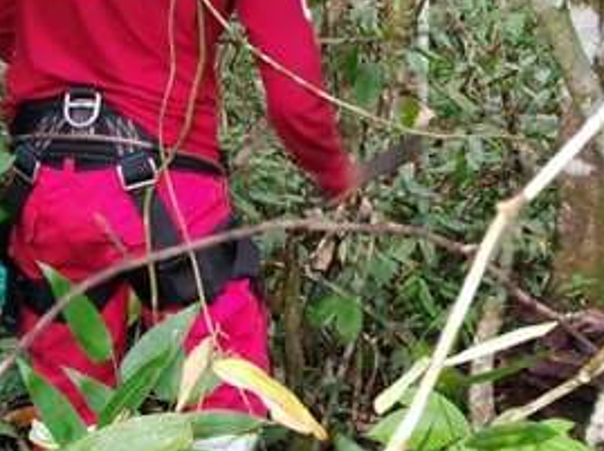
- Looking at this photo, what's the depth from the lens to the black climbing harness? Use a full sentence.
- Judging by eye, the black climbing harness is 11.1ft from the camera.
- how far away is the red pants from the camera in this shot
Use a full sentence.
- The camera depth at the red pants is 11.0ft.
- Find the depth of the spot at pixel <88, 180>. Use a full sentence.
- From the viewpoint of this photo, the spot at pixel <88, 180> is 11.1ft away.
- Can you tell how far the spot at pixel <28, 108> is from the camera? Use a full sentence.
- The distance from the camera to the spot at pixel <28, 108> comes out to 11.4ft.
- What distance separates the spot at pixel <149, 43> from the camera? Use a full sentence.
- In this image, the depth of the spot at pixel <149, 43> is roughly 11.2ft.
